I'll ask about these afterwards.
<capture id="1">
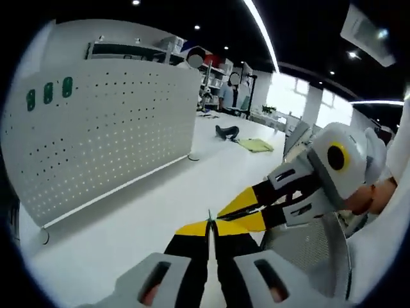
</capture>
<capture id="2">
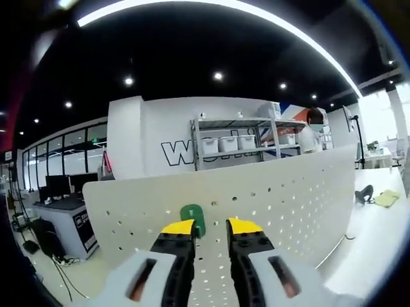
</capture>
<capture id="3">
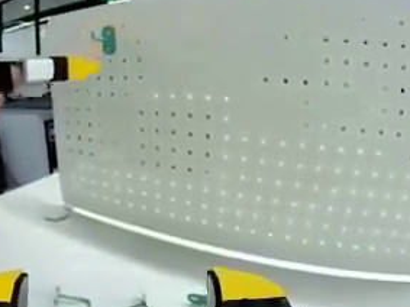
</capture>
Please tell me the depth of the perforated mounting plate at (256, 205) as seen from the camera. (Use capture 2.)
16.0 centimetres.
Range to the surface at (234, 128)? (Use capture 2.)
285.6 centimetres.
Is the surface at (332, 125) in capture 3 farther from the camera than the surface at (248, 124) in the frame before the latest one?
No.
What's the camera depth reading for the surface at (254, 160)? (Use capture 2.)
286.8 centimetres.
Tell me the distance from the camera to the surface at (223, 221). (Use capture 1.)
10.3 centimetres.
